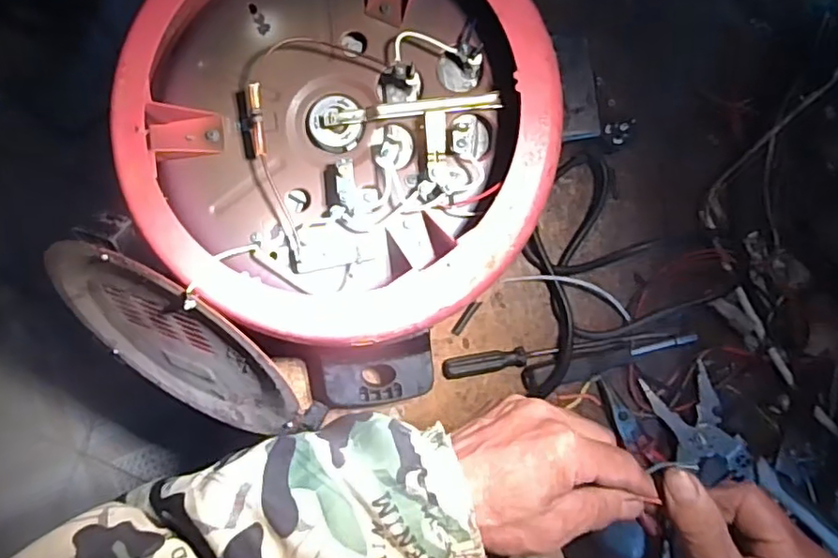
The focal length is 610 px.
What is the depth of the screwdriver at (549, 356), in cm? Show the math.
Edges: (441, 371), (689, 345)
True size parallel to the image plane ≈ 23.9 cm
Apparent size = √((689 - 441)² + (371 - 345)²) = 249 px
Distance from the camera = focal length × true size / apparent size = 610 × 23.9 / 249 = 58.6 cm
